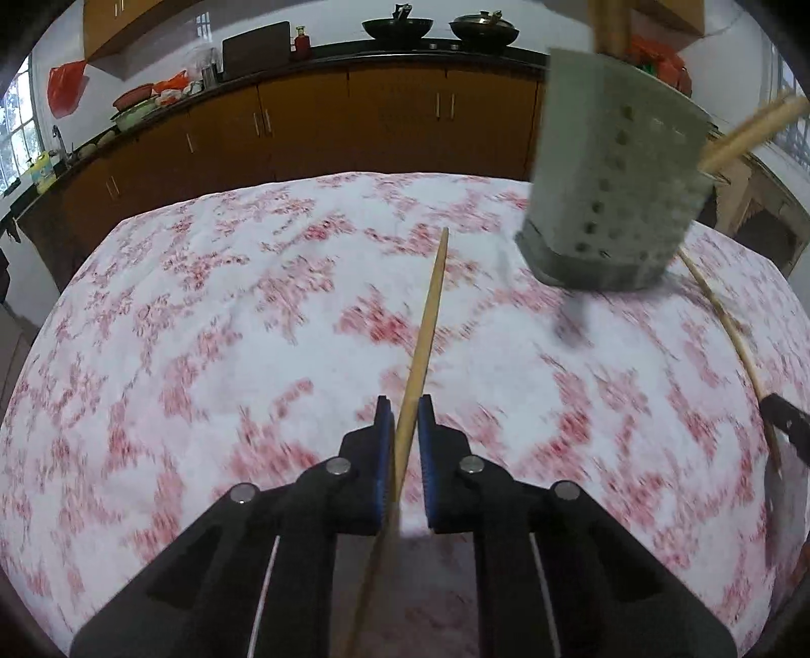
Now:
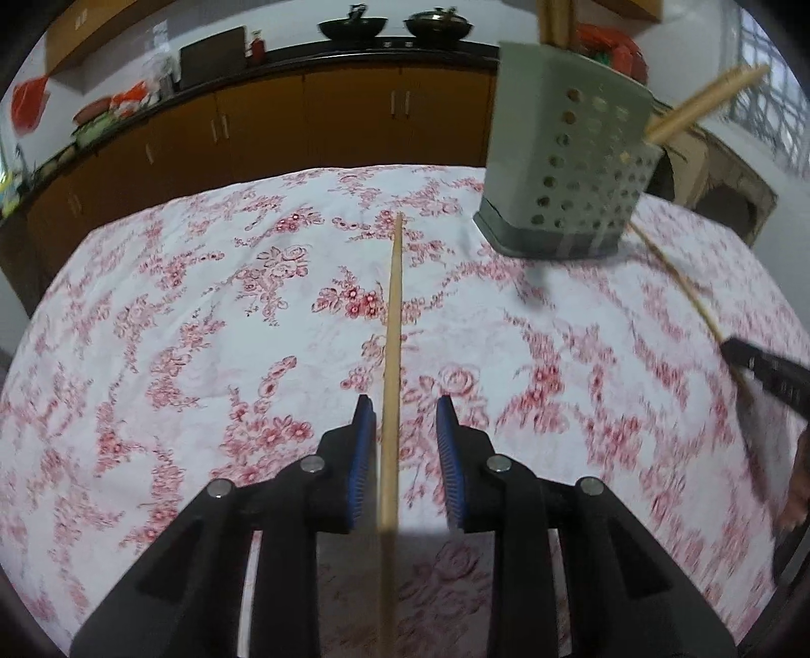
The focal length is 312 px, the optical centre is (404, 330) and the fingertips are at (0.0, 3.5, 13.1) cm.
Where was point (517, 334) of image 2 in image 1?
[549, 375]
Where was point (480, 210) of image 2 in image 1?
[522, 230]
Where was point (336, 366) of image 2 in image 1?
[353, 395]
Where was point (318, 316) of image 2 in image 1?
[339, 337]
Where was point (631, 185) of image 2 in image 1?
[682, 215]
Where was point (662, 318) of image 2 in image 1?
[701, 362]
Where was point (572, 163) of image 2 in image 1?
[622, 188]
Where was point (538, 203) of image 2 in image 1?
[584, 229]
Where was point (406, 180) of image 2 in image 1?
[446, 191]
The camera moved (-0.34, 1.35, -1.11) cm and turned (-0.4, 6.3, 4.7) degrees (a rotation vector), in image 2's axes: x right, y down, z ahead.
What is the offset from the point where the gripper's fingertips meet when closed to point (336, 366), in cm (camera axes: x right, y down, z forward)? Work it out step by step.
Same point in image 1: (353, 395)
Lens distortion: small
Without the rotation = (353, 395) rotated by (0.4, -6.3, -4.7) degrees = (323, 400)
Parallax in y = 400 - 366 = 34 px
Pixels from centre = 400 - 330 = 70 px
Depth = (focal length · move down - pixels from centre · move ahead) / parallax = (312 · 1.35 - 70 · (-1.11)) / 34 = (421.2 - (-77.7)) / 34 = 498.9 / 34 = 14.7 cm
Right of the camera = (x - centre x) · depth / focal length = (336 - 404) · 14.7 / 312 = -3.2 cm
Down from the camera = (y - centre y) · depth / focal length = (366 - 330) · 14.7 / 312 = 1.7 cm
Offset = (right, down, depth) - fingertips = (-3.2, 1.7, 14.7) - (0.0, 3.5, 13.1) = (-3.2, -1.8, 1.6) cm
Between the fingers? no
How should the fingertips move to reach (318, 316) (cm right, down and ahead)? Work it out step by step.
Same point in image 1: (339, 337)
Lens distortion: small
Without the rotation = (339, 337) rotated by (0.4, -6.3, -4.7) degrees = (303, 342)
Parallax in y = 342 - 316 = 26 px
Pixels from centre = 342 - 330 = 12 px
Depth = (focal length · move down - pixels from centre · move ahead) / parallax = (312 · 1.35 - 12 · (-1.11)) / 26 = (421.2 - (-13.32)) / 26 = 434.52 / 26 = 16.7 cm
Right of the camera = (x - centre x) · depth / focal length = (318 - 404) · 16.7 / 312 = -4.6 cm
Down from the camera = (y - centre y) · depth / focal length = (316 - 330) · 16.7 / 312 = -0.7 cm
Offset = (right, down, depth) - fingertips = (-4.6, -0.7, 16.7) - (0.0, 3.5, 13.1) = (-4.6, -4.2, 3.6) cm
Between the fingers? no
